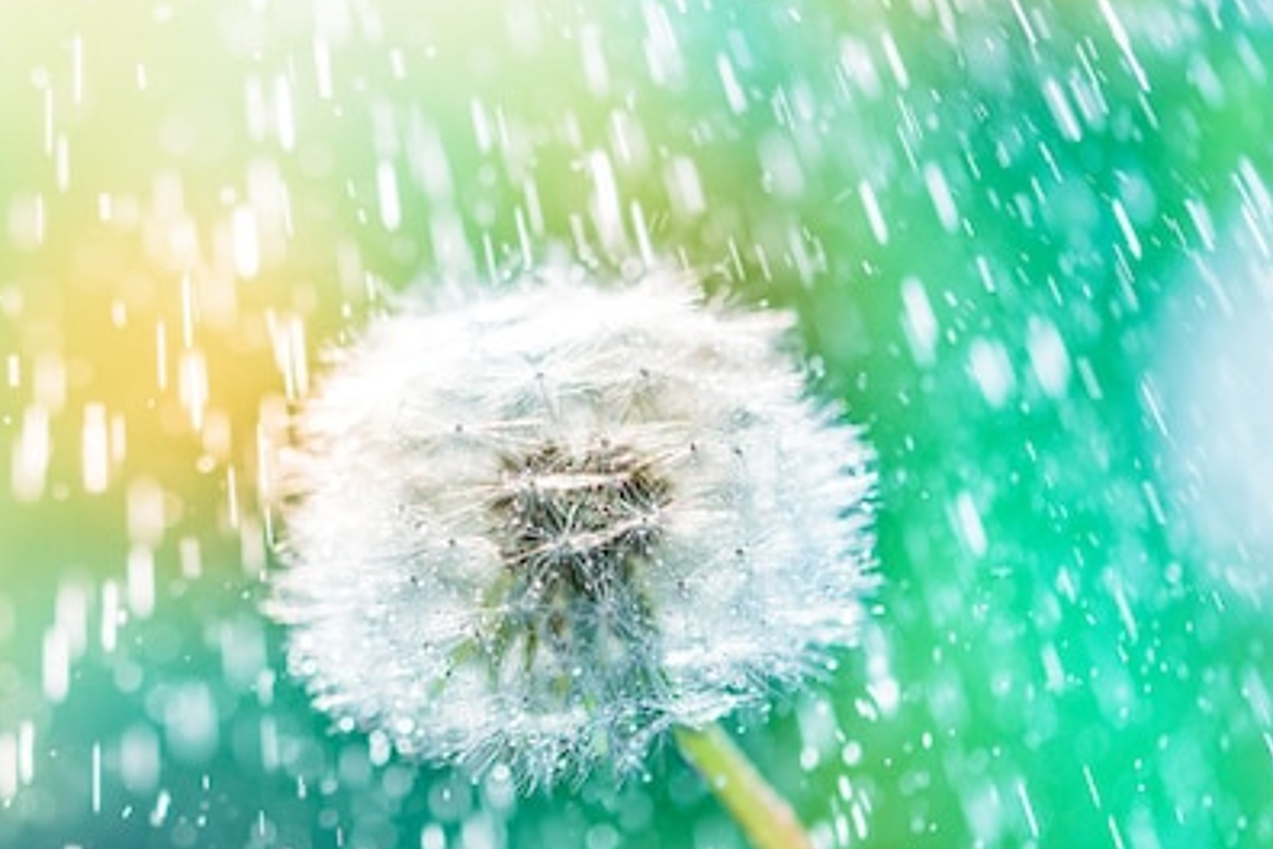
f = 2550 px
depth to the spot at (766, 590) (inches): 7
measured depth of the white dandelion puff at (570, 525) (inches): 7
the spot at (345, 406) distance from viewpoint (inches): 8
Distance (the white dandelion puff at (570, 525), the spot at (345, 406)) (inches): 1
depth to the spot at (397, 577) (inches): 7
